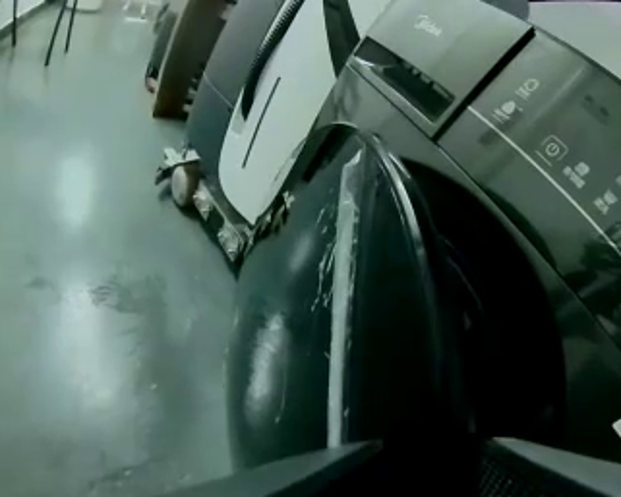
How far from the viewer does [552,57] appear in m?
0.155

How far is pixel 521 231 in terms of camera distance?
0.570 ft

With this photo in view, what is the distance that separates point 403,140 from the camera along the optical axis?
270mm

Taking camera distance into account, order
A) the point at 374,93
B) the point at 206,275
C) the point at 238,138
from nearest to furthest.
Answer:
the point at 374,93
the point at 238,138
the point at 206,275

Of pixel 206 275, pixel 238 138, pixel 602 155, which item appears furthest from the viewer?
pixel 206 275

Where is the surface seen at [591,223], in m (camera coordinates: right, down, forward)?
(0.177, -0.025, 0.133)

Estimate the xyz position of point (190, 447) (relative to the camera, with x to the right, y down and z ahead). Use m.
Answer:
(-0.309, 0.434, 0.611)

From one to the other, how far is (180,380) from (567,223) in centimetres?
83.6

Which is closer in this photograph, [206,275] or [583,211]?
[583,211]

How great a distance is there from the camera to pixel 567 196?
0.480 ft

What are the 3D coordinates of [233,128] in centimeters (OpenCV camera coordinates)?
(-20.7, -30.5, 78.3)

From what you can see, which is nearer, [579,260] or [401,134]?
[579,260]

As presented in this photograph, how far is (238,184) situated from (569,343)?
78.2cm

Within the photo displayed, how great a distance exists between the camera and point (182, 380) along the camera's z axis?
720 millimetres

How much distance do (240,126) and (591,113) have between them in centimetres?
75.0

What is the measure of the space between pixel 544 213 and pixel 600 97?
0.096 meters

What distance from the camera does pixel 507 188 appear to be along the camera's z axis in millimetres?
183

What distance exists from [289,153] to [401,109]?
418mm

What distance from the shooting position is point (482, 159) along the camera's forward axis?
200 mm

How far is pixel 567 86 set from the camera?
14.6cm

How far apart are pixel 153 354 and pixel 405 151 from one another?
2.511ft

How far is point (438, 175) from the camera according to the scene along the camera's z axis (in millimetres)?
235

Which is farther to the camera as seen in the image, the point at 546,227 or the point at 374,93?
the point at 374,93
